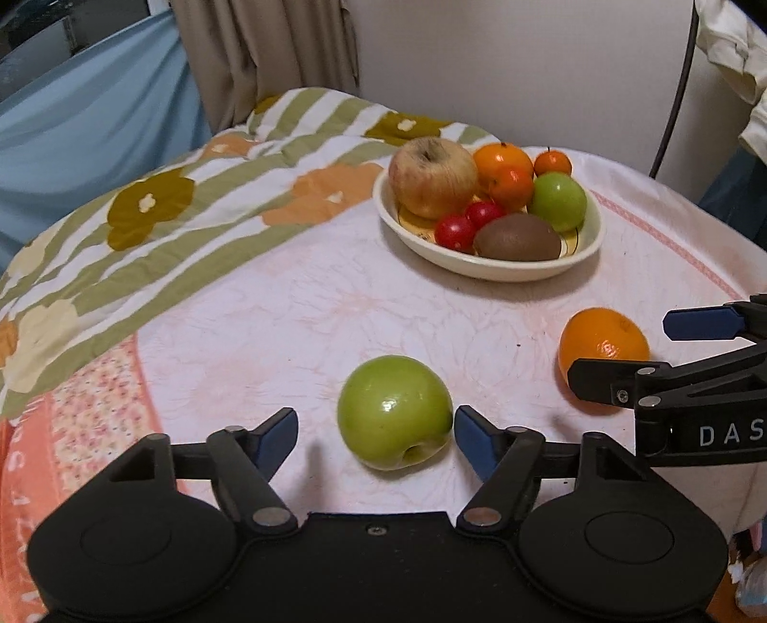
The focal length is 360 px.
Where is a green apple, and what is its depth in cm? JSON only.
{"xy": [395, 407], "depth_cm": 14.6}
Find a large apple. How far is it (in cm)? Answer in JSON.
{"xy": [432, 174], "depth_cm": 24.6}
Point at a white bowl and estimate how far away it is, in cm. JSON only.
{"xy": [475, 267], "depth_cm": 22.0}
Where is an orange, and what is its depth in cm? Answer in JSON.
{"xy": [598, 331], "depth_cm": 16.6}
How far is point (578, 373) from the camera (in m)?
0.15
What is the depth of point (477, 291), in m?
0.25
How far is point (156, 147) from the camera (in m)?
1.04
